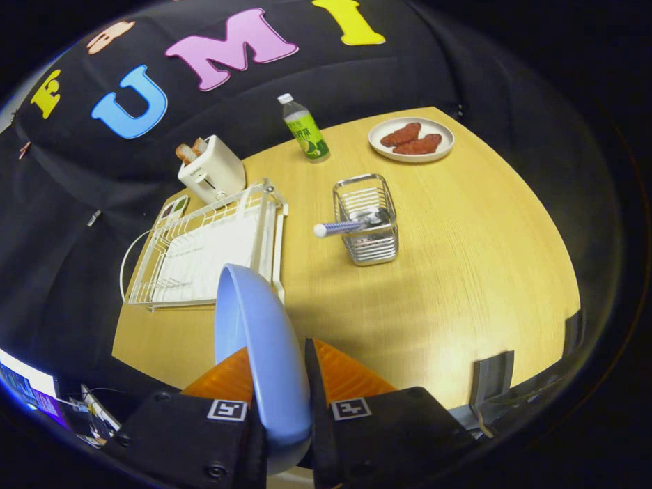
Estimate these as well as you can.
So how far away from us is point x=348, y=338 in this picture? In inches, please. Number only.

11.1

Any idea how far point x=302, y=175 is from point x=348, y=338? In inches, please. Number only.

17.0

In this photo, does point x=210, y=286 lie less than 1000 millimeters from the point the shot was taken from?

Yes

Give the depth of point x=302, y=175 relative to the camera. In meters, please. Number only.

0.535

